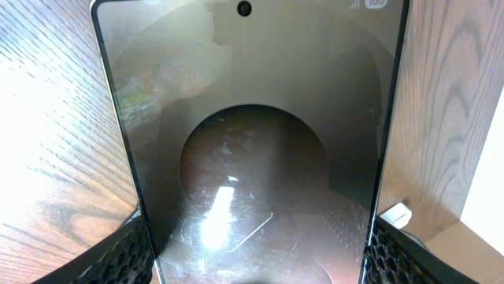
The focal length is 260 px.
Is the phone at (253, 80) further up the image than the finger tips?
yes
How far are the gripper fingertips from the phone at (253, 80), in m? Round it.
0.06 m
